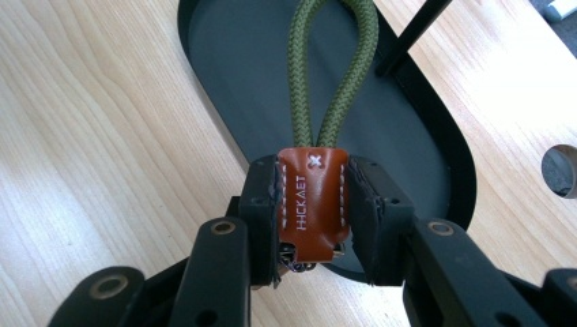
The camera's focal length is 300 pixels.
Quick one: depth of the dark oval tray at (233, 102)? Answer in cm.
It's about 24.9 cm away.
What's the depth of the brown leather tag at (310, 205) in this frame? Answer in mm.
Close to 93 mm.
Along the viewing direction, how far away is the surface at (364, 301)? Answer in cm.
I'd estimate 23.2 cm.
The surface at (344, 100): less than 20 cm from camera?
Yes
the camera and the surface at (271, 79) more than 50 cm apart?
No
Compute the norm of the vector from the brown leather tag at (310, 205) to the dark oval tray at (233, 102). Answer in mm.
177 mm or so.
